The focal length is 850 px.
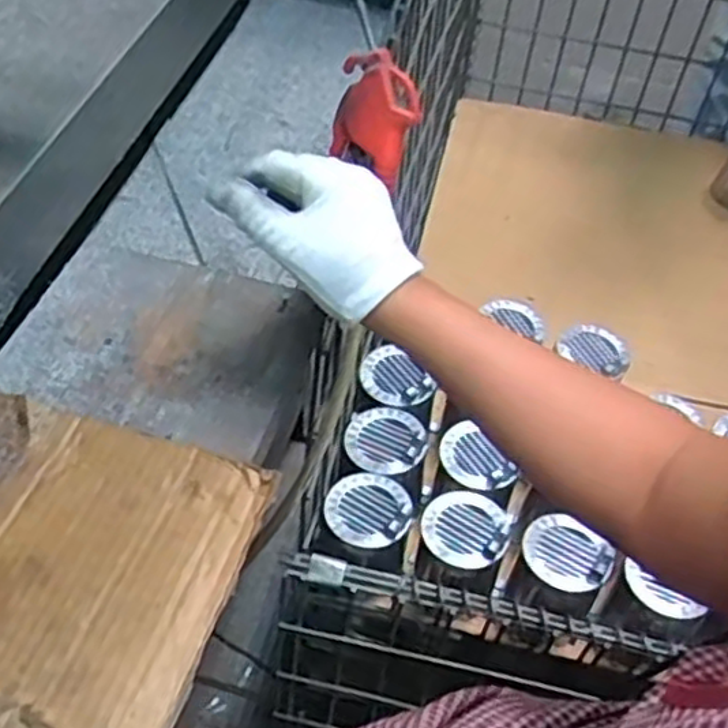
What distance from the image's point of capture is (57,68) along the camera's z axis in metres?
0.718

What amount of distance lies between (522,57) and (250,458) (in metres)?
1.083

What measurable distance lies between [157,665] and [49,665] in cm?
5.7

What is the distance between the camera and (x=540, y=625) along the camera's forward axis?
0.805 m

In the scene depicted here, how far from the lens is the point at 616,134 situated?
4.434ft

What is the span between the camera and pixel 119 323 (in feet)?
2.000

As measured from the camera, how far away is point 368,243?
0.506 meters

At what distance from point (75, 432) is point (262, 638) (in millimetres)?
814

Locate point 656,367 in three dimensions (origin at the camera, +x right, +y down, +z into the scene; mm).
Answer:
(384, 5, 1114)

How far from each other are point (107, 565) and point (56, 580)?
28 millimetres

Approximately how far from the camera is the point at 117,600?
461mm

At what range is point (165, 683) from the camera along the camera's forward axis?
1.437ft

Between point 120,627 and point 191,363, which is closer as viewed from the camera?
point 120,627

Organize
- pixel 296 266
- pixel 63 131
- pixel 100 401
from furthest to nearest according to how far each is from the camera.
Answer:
pixel 63 131
pixel 100 401
pixel 296 266

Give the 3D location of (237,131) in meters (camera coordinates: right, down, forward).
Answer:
(-0.130, -0.238, 0.889)

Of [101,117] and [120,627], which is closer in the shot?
[120,627]

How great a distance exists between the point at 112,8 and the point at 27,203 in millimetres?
248

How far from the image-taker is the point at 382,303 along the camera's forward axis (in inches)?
19.52

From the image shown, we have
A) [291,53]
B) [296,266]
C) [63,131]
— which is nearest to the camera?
[296,266]

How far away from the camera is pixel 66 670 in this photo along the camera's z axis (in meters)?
0.442

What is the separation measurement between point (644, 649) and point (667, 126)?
2.985ft

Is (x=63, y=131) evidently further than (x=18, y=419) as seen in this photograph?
Yes

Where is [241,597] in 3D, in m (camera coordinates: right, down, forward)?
(-0.187, 0.358, 1.283)
